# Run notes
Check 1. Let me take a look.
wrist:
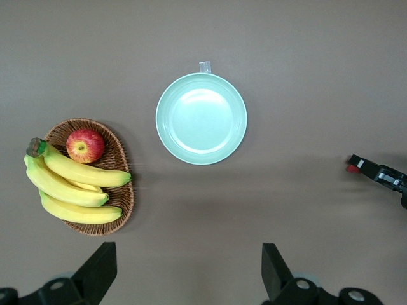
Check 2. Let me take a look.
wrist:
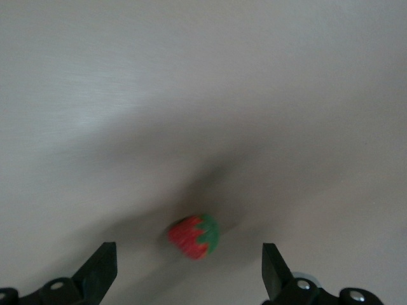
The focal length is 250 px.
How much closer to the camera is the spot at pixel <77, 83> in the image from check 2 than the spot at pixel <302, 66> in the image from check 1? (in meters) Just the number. 0.360
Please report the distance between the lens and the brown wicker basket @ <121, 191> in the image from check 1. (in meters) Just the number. 0.582
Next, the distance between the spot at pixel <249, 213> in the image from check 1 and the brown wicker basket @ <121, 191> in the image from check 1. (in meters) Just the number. 0.308
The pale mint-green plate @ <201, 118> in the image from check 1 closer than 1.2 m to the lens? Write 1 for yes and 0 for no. 1
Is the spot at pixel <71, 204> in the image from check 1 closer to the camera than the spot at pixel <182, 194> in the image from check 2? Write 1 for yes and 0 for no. 0
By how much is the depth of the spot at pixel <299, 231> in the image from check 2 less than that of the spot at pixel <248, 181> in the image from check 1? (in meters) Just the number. 0.351
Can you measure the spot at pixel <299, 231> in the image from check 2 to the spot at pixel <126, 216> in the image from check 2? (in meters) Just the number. 0.147
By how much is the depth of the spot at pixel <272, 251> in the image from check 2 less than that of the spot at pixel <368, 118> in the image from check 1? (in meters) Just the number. 0.394
